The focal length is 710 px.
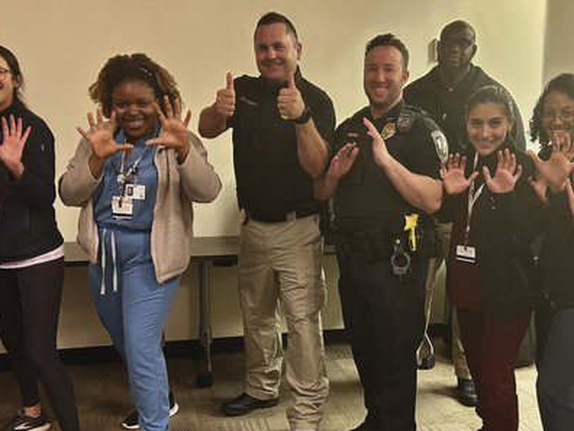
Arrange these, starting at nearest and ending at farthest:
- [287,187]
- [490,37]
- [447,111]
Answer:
[287,187] < [447,111] < [490,37]

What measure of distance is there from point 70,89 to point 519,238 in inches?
105

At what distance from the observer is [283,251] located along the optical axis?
2.99 metres

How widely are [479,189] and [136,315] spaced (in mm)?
1317

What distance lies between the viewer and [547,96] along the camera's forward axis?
2.40 m

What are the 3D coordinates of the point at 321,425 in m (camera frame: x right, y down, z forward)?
(0.16, 0.97, 3.21)

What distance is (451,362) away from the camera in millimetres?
4122

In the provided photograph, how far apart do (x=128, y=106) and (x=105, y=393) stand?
178cm

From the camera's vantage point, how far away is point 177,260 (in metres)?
2.61

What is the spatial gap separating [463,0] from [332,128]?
2092 mm

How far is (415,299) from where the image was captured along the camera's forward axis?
2586 mm

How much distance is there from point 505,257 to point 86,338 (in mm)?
2691

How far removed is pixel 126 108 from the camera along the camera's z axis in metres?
2.56

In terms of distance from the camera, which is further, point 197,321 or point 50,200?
point 197,321

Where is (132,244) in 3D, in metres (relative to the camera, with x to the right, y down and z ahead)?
(-0.56, 0.11, 2.59)

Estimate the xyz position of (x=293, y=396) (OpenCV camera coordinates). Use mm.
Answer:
(28, 775, 2978)

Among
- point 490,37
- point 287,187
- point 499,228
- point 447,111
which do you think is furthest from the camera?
point 490,37

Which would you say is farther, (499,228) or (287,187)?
(287,187)

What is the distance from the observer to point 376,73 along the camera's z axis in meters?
2.56

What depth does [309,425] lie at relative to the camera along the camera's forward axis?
2929 mm

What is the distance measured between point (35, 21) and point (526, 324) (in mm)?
2987

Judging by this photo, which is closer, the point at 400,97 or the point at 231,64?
the point at 400,97

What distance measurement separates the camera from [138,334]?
261 centimetres
